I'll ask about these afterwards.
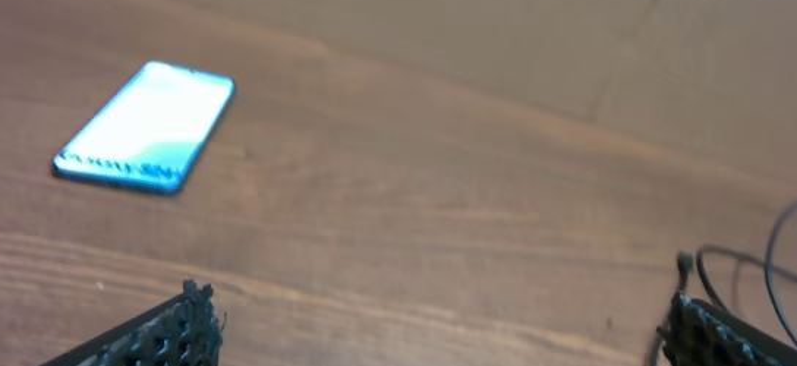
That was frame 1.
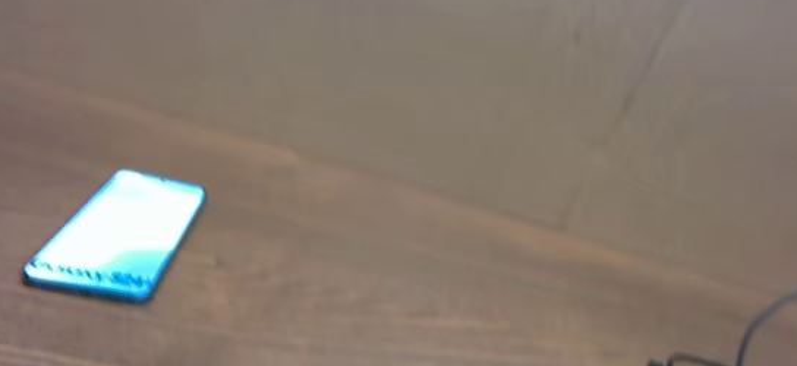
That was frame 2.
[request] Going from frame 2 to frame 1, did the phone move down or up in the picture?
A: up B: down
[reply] A: up
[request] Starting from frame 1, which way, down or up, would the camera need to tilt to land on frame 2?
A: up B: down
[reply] A: up
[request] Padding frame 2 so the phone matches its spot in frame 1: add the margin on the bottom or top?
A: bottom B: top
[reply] A: bottom
